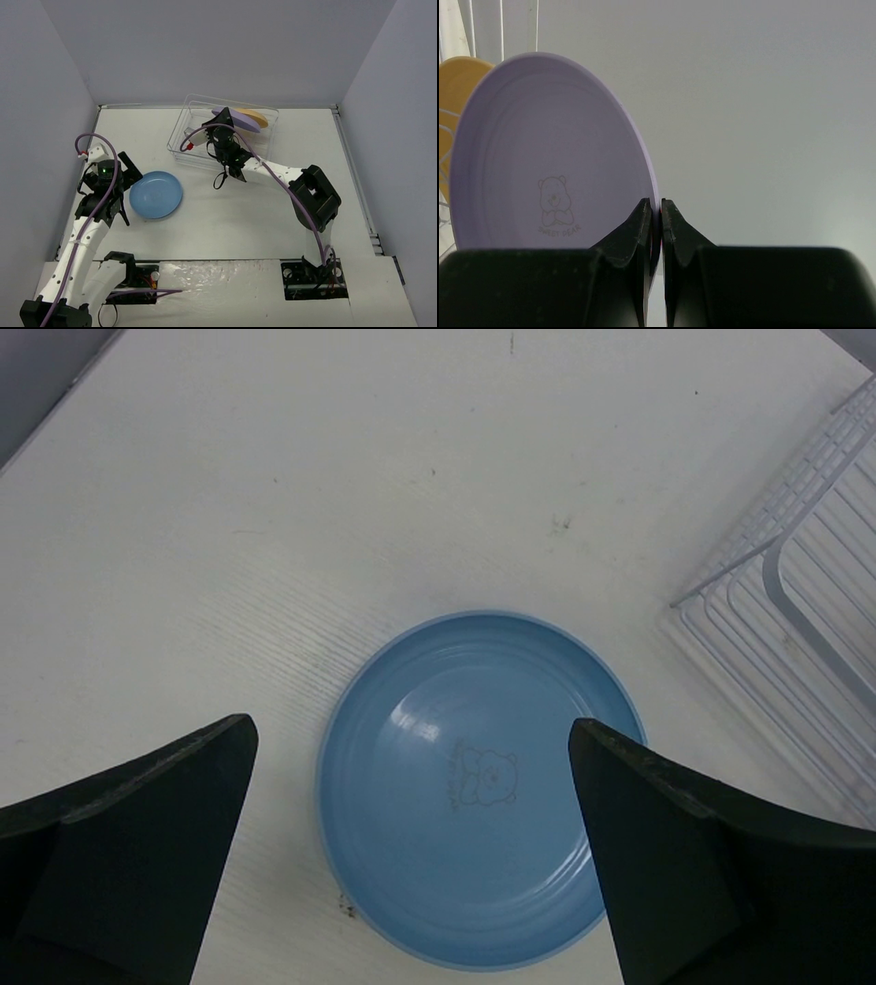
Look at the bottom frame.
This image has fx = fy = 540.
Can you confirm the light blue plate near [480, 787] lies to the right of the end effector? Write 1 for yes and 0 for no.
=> 1
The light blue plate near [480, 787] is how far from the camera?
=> Around 12.4 inches
